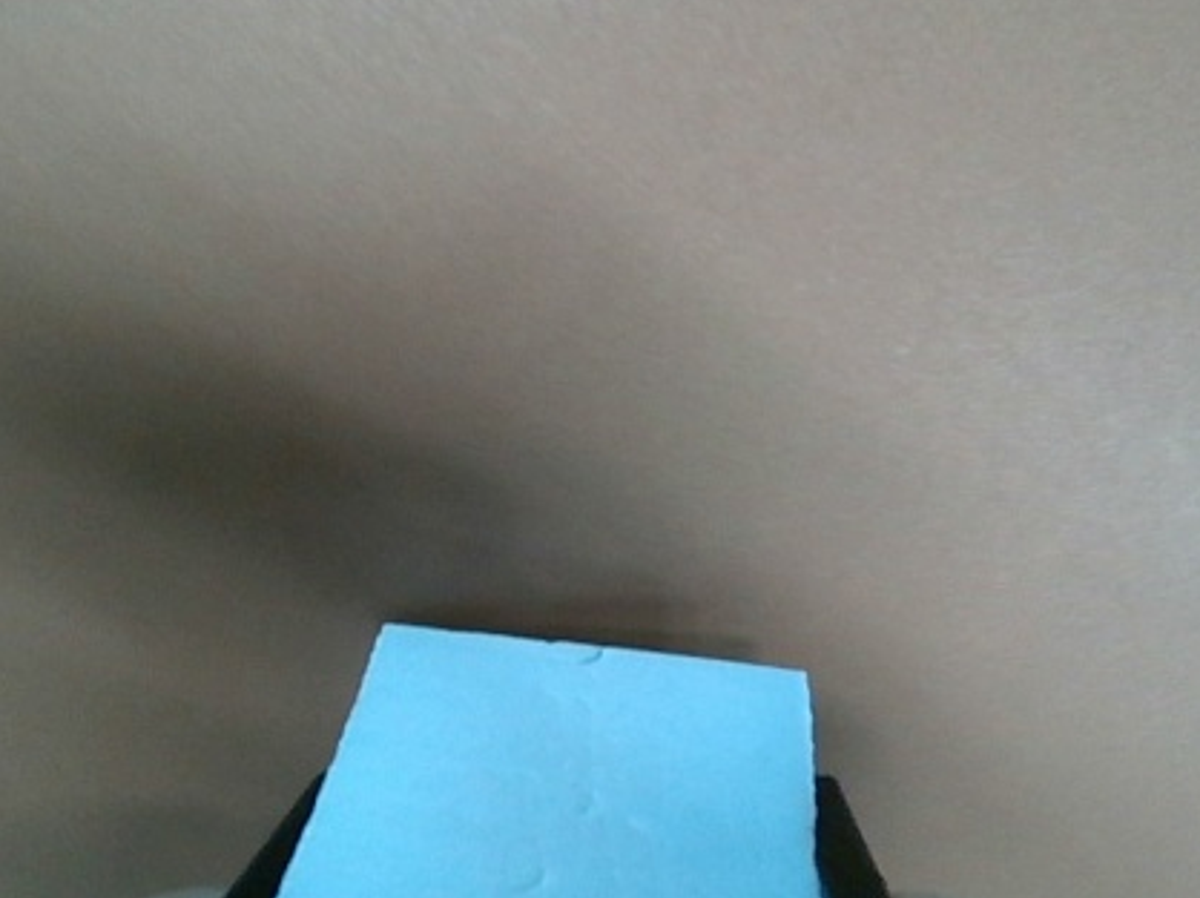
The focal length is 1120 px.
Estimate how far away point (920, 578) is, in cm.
17.3
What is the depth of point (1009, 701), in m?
0.18
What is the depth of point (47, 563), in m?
0.15
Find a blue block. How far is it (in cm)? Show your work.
Location: (552, 879)
Endpoints: (297, 853), (811, 853)
Span in the image = 811 - 297 = 514 px
Real span ≈ 5.7 cm
Depth = focal length · real span / span in the image = 1120 · 5.7 / 514 = 12.4 cm
